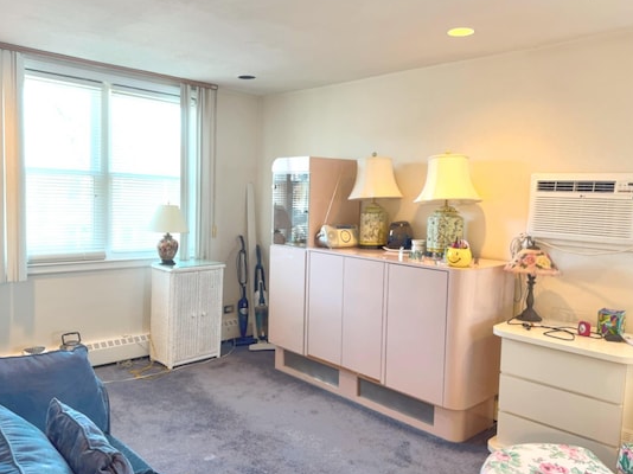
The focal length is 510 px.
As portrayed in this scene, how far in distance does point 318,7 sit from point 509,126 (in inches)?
59.4

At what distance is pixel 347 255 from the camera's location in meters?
3.61

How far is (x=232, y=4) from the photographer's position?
2594mm

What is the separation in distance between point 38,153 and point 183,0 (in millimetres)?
2013

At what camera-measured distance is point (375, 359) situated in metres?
3.44

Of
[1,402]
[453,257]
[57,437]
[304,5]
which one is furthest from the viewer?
[453,257]

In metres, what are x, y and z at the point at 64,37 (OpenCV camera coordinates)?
(-1.63, -1.29, 3.27)

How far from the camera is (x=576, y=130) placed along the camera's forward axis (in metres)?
3.05

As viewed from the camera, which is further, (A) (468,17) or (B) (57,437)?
(A) (468,17)

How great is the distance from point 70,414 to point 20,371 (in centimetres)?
87

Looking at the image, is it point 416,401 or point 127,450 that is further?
point 416,401

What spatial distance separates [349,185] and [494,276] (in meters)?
1.49

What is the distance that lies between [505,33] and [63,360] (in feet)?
9.28

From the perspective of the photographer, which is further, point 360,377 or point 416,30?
point 360,377

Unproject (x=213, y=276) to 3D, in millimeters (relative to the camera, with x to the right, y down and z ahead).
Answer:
(-891, 346, 4418)

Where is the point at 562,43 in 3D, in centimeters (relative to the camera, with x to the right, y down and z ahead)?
(146, -115, 309)

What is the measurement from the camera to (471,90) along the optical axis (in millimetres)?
3522

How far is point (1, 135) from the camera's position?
352 cm

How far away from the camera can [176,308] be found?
4.16 m

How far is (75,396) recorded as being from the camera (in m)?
2.00

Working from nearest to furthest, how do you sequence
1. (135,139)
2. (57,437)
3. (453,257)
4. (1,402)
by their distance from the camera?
(57,437) < (1,402) < (453,257) < (135,139)

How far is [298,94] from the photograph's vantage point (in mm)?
4784

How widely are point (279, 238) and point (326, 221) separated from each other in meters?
0.48
